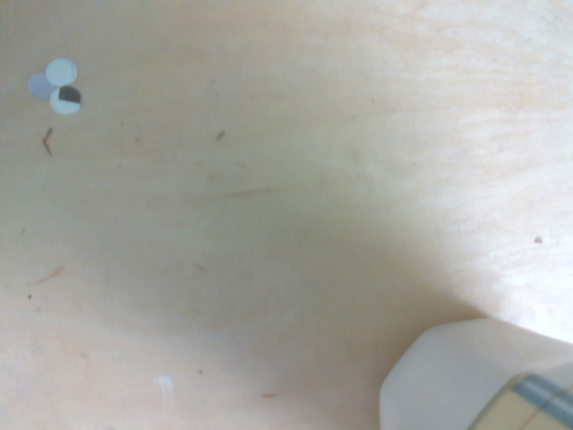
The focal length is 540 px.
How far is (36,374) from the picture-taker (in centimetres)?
16.7

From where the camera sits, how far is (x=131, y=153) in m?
0.162

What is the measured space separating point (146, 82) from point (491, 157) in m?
0.107

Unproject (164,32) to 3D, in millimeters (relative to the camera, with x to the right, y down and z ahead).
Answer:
(-36, -52, 159)

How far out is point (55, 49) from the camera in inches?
6.22

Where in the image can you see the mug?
(483, 381)

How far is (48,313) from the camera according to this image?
0.542 ft

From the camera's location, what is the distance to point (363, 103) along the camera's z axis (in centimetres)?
16.4

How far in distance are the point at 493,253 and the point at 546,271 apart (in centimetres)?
1.8

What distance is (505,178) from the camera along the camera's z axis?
169mm

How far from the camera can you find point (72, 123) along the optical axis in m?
0.160

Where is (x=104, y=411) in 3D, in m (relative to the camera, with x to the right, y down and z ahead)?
(-0.056, 0.062, 0.169)

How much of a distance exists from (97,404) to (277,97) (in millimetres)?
109

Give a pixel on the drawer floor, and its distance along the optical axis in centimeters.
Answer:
(269, 225), 16.6 centimeters

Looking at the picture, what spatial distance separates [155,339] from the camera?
6.60 inches

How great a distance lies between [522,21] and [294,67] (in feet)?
0.229
